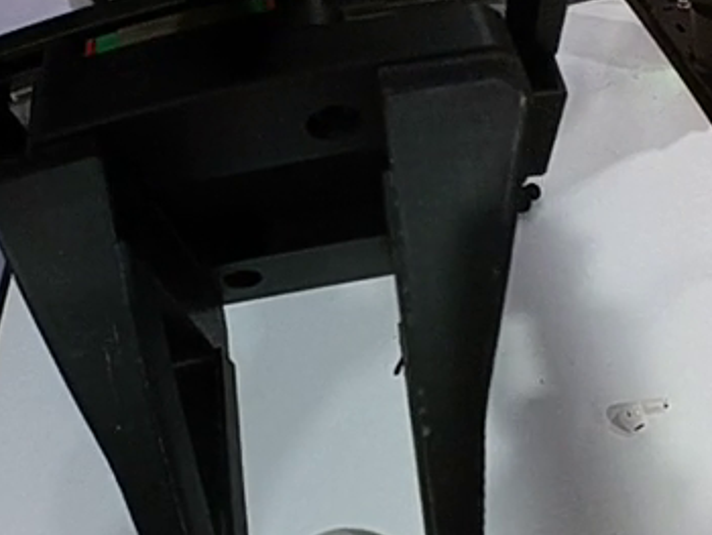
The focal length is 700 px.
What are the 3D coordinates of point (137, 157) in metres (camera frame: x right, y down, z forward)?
(-0.033, -0.017, 0.102)

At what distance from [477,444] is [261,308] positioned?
471 mm

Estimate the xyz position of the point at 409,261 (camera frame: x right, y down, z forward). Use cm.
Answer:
(0.7, -0.1, 9.2)

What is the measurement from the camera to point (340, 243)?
0.14 m

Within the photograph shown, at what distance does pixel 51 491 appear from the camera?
514 millimetres

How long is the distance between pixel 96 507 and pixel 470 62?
0.50 metres

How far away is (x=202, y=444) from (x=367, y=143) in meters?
0.06

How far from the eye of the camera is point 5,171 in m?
0.10

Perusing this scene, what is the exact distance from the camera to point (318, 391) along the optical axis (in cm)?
48.7

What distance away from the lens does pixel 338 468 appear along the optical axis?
1.463 ft

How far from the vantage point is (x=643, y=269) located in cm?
46.0

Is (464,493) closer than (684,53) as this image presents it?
Yes

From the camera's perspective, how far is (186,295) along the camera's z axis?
0.12 m

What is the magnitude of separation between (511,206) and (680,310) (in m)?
0.39

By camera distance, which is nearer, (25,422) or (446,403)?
(446,403)

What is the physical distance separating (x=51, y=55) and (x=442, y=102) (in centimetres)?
6.5

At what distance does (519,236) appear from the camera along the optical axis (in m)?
0.51

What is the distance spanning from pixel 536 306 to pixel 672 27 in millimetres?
335

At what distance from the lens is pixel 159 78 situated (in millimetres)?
100

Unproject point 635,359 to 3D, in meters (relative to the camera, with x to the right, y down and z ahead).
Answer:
(0.180, 0.055, 0.422)

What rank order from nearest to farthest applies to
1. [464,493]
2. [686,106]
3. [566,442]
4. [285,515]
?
1. [464,493]
2. [566,442]
3. [285,515]
4. [686,106]

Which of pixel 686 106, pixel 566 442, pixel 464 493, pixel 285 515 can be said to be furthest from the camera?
pixel 686 106

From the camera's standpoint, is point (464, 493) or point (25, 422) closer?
point (464, 493)
